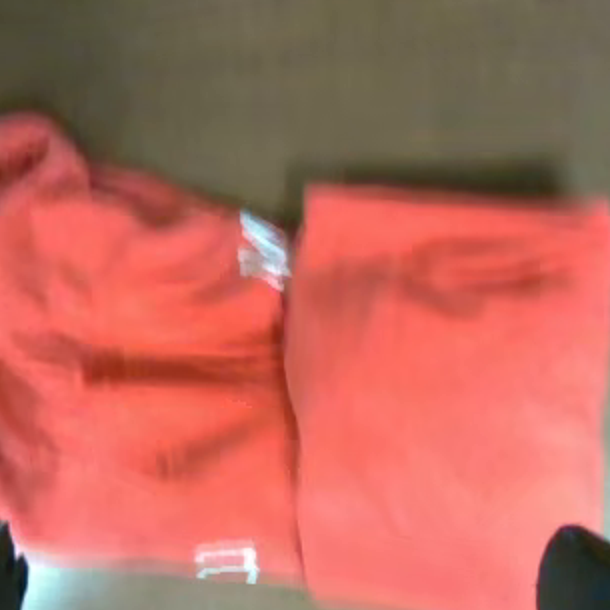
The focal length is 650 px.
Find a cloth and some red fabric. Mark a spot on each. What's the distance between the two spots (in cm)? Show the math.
Cloth: pixel (127, 451), depth ~ 39.1 cm
Red fabric: pixel (451, 327), depth ~ 31.1 cm
Difference across the image ~ 18.9 cm
Depth difference = 39.1 - 31.1 = 8.0 cm
Straight-line distance = sqrt(difference across the image**2 + depth difference**2) = sqrt(18.9**2 + 8.0**2) = 20.5 cm
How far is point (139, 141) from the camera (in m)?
0.386
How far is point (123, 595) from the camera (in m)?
0.423
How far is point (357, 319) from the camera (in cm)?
32.6
